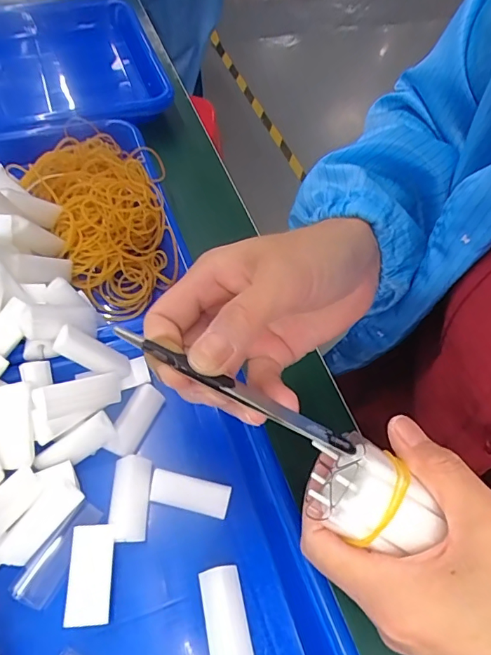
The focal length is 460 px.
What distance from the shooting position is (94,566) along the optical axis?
23.6 centimetres

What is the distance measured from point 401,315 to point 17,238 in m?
0.263

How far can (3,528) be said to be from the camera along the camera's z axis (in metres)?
0.230

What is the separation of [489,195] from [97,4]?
56.0 centimetres

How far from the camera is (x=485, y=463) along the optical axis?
8.42 inches

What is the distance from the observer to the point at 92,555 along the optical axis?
0.783ft

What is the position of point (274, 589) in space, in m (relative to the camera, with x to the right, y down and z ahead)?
(0.016, 0.143, 0.250)

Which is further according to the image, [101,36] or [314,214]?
[101,36]

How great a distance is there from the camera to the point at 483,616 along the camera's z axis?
0.164 m

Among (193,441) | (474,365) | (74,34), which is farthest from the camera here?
(74,34)

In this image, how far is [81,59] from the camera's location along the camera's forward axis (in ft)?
1.886

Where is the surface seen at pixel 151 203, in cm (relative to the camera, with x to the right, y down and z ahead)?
(-7.4, -9.9, 36.4)

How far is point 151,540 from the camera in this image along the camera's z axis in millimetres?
255

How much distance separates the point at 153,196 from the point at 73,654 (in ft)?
0.984

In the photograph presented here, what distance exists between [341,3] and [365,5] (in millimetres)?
153

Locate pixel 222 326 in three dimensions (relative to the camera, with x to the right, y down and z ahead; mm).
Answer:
(-11, 0, 205)

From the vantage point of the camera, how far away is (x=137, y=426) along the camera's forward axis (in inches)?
11.11

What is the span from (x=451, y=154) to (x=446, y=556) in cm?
22.3

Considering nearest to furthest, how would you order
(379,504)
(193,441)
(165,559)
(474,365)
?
1. (379,504)
2. (474,365)
3. (165,559)
4. (193,441)

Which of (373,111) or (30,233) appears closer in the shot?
(30,233)

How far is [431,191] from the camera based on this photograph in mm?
286

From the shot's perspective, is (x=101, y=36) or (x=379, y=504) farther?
(x=101, y=36)

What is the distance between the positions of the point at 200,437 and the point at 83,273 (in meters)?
0.157
